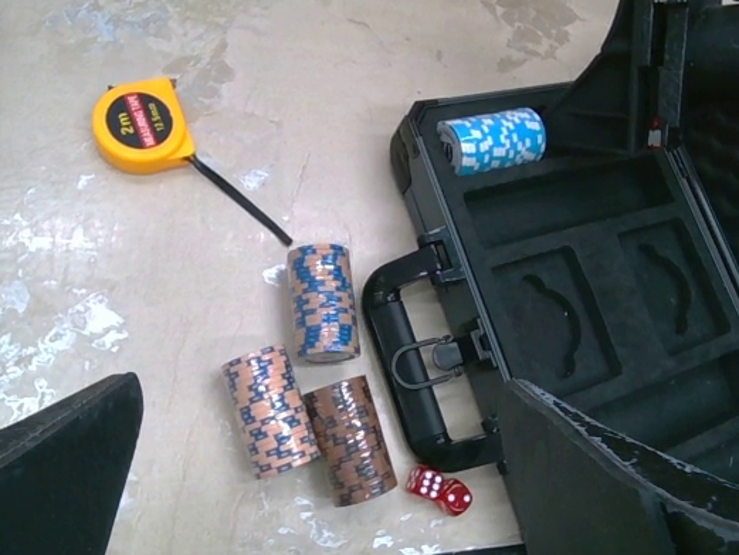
depth check: the spot at (663, 71) vs the spot at (236, 100), which is farther
Answer: The spot at (236, 100)
How much farther from the viewer is the spot at (488, 3) than the spot at (657, 520) (mm)?
Answer: 460 mm
The spot at (261, 480) is how far from the camera (mm)?
Answer: 361 mm
i need the depth for the spot at (77, 169)
(in mm)
Answer: 379 mm
